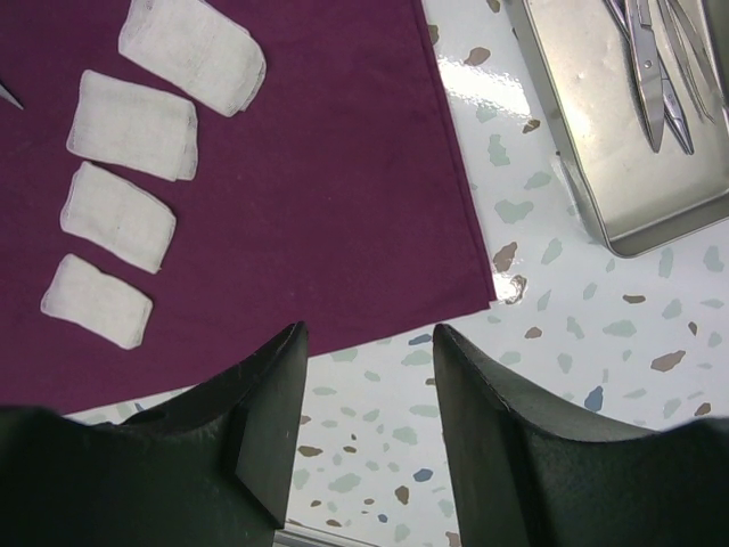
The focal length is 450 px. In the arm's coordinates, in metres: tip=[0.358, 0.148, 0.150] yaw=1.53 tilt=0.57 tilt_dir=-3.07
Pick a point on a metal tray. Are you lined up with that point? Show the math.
Metal tray: pixel (641, 198)
Where the gripper would land: (388, 243)
Gap right in the picture ≈ 0.147 m
Gap up in the picture ≈ 0.029 m
Picture right, in the arm's axes = (cos(yaw), sin(yaw)) = (cos(1.53), sin(1.53)) = (0.041, 0.999)
Picture up, in the arm's axes = (-sin(yaw), cos(yaw)) = (-0.999, 0.041)
Move = gap right × picture right + gap up × picture up = 0.147 × (0.041, 0.999) + 0.029 × (-0.999, 0.041) = (-0.023, 0.148) m
Target = tip + move = (0.358, 0.148) + (-0.023, 0.148) = (0.335, 0.296) m
Distance to move = √((-0.023)² + 0.148²) = 0.150 m
Lined up (within 0.02 m)? 0.150 ≥ 0.02, so no
